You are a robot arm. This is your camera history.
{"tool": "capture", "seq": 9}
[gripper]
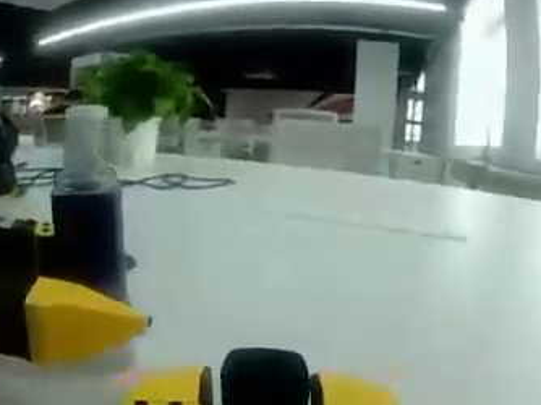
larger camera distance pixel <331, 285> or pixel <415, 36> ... pixel <415, 36>
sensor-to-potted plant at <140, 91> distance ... 30in
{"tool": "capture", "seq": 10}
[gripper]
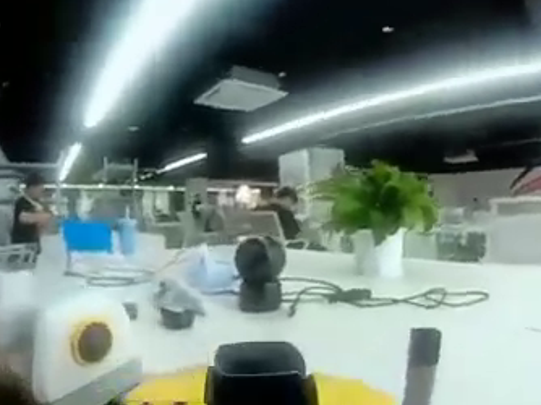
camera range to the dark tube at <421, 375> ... 9in
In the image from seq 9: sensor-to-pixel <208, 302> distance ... 9in
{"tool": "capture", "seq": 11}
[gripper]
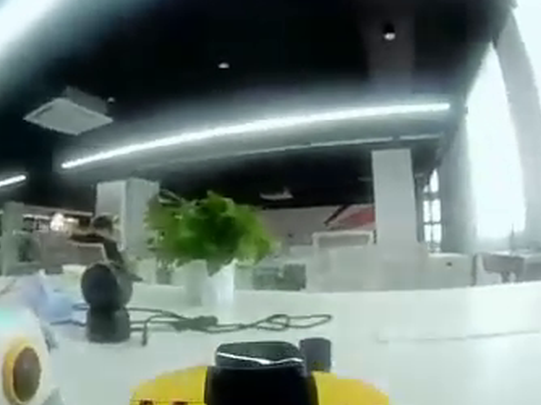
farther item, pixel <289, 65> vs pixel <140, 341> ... pixel <289, 65>
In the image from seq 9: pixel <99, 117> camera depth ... 5in
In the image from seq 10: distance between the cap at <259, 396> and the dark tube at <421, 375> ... 8in
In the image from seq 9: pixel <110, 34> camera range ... 168in
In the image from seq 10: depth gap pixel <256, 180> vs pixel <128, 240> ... 166in
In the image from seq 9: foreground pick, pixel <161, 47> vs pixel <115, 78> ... pixel <115, 78>
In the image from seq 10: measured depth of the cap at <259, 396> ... 4in
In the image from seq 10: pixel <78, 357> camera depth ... 5in
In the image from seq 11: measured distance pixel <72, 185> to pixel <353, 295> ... 195in
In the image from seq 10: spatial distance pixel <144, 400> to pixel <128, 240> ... 54in
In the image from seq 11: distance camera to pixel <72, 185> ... 184in
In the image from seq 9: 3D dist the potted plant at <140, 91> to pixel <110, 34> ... 183in
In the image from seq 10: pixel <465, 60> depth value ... 123in
